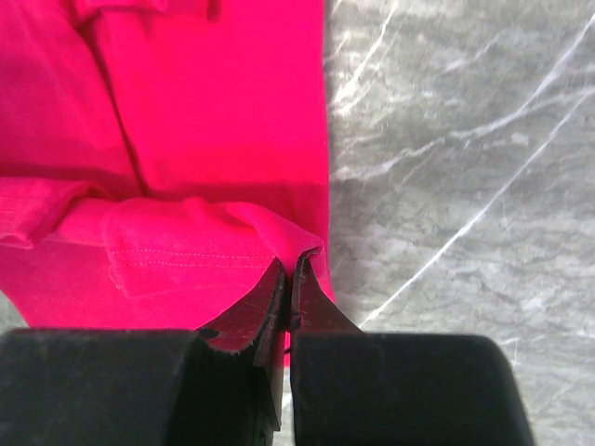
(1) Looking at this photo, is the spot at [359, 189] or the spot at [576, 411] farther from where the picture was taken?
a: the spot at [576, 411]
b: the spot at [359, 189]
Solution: a
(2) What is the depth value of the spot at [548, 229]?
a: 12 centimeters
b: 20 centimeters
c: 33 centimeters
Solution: b
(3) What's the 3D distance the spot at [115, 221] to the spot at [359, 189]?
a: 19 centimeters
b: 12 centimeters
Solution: b
